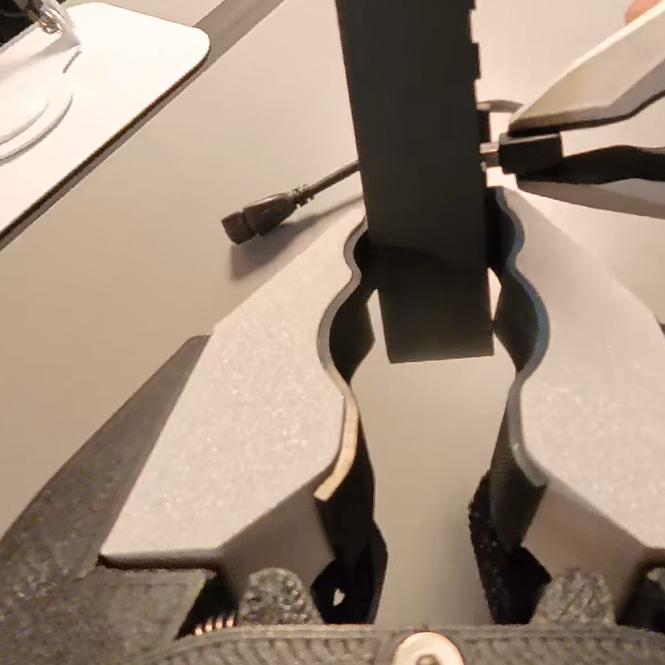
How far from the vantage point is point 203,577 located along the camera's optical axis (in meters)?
0.07

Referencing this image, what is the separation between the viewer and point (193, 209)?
0.977 ft

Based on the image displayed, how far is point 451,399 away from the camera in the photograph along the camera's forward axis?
20.4 centimetres

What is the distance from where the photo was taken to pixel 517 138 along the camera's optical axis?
132 mm

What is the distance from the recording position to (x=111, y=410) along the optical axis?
0.827 feet

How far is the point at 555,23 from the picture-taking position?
284mm

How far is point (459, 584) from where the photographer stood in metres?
0.18

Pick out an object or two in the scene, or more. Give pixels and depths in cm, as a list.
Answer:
- black USB plug (535, 152): 13.1 cm
- dark grey USB hub (401, 23): 9.7 cm
- white stand (10, 116): 37.6 cm

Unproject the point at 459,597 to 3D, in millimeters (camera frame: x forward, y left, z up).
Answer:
(175, -38, -75)

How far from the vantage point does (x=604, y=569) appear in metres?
0.06
